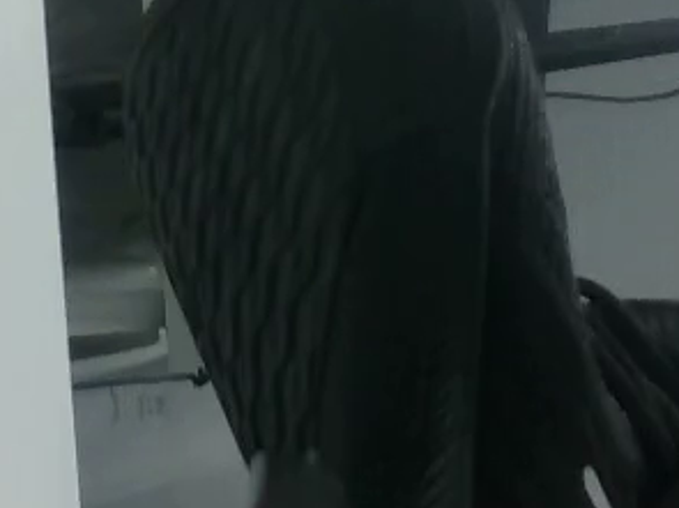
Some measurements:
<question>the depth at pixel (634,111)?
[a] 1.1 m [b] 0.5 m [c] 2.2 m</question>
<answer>c</answer>
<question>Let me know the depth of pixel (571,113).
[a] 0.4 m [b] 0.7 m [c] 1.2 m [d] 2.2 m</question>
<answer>d</answer>
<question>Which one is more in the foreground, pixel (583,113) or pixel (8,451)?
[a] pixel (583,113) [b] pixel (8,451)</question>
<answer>b</answer>
